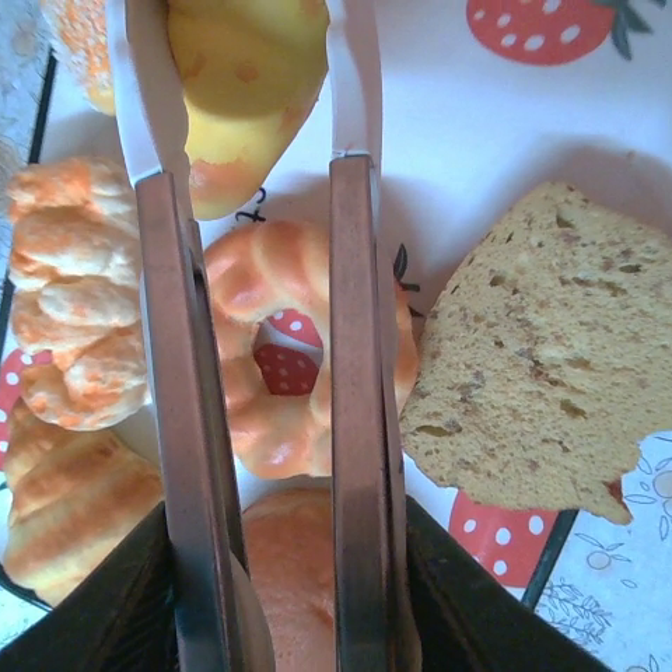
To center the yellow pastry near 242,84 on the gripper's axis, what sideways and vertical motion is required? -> Left 0.9 centimetres / up 6.8 centimetres
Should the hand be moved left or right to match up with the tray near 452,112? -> Right
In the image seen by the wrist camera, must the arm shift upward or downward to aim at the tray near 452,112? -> Up
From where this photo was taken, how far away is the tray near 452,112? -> About 21.4 centimetres
